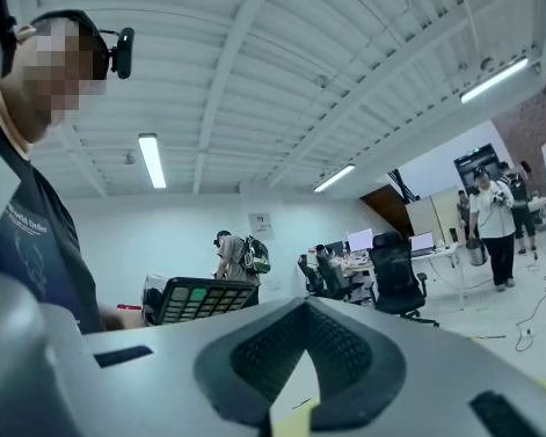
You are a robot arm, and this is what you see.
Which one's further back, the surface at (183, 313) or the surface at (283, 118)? The surface at (283, 118).
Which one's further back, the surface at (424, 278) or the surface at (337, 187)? The surface at (337, 187).
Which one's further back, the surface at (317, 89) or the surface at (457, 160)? The surface at (457, 160).
